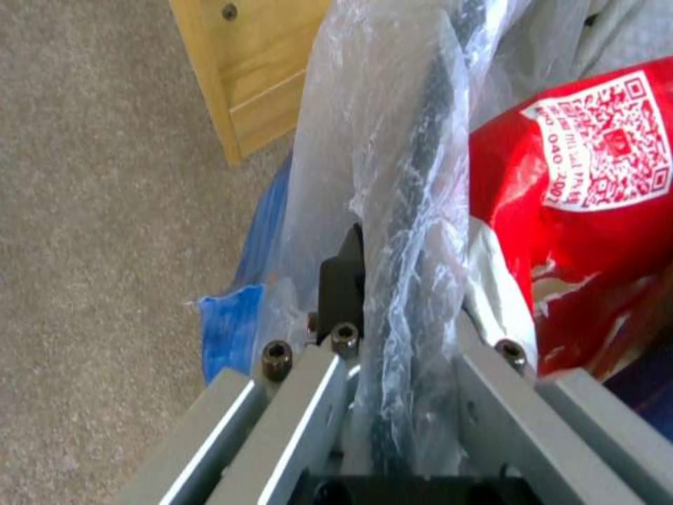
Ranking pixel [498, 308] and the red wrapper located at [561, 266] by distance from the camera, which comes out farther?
the red wrapper located at [561, 266]
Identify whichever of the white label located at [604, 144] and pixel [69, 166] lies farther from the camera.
pixel [69, 166]
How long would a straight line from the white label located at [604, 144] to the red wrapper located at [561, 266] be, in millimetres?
around 33 mm
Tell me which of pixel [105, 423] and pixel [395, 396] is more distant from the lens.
pixel [105, 423]
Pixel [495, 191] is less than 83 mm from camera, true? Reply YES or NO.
NO
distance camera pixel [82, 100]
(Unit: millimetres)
around 372 mm
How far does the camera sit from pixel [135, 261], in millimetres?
around 359 mm
